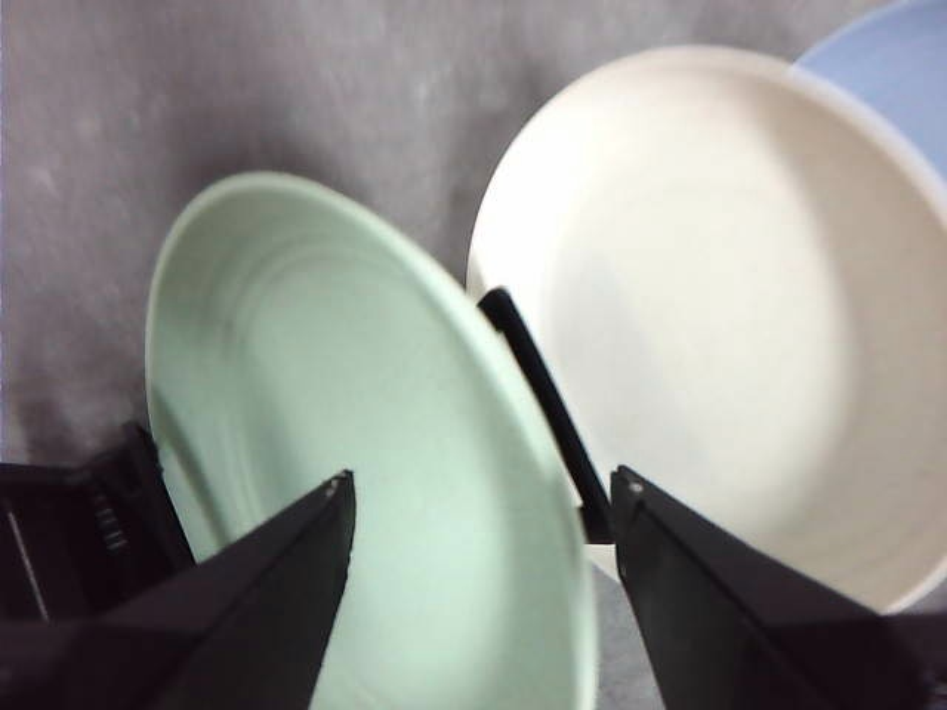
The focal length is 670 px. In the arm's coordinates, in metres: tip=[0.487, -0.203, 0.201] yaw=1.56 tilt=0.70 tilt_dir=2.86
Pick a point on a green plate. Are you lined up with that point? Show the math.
Green plate: pixel (317, 348)
Spot straight below the gripper: (435, 516)
Offset right in the image ≈ -0.037 m
Offset up in the image ≈ 0.053 m
Image right, in the arm's axes = (cos(yaw), sin(yaw)) = (cos(1.56), sin(1.56)) = (0.011, 1.000)
Image up, in the arm's axes = (-sin(yaw), cos(yaw)) = (-1.000, 0.011)
Move = offset right × image right + offset up × image up = -0.037 × (0.011, 1.000) + 0.053 × (-1.000, 0.011) = (-0.053, -0.036) m
Target = tip + move = (0.487, -0.203) + (-0.053, -0.036) = (0.434, -0.239) m
Distance to move = √((-0.053)² + (-0.036)²) = 0.064 m
Lined up (within 0.02 m)? 0.064 ≥ 0.02, so no
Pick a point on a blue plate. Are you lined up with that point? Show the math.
Blue plate: pixel (885, 58)
Spot straight below the gripper: (435, 516)
Offset right in the image ≈ 0.193 m
Offset up in the image ≈ 0.196 m
Image right, in the arm's axes = (cos(yaw), sin(yaw)) = (cos(1.56), sin(1.56)) = (0.011, 1.000)
Image up, in the arm's axes = (-sin(yaw), cos(yaw)) = (-1.000, 0.011)
Move = offset right × image right + offset up × image up = 0.193 × (0.011, 1.000) + 0.196 × (-1.000, 0.011) = (-0.194, 0.195) m
Target = tip + move = (0.487, -0.203) + (-0.194, 0.195) = (0.293, -0.008) m
Distance to move = √((-0.194)² + 0.195²) = 0.275 m
Lined up (within 0.02 m)? 0.275 ≥ 0.02, so no
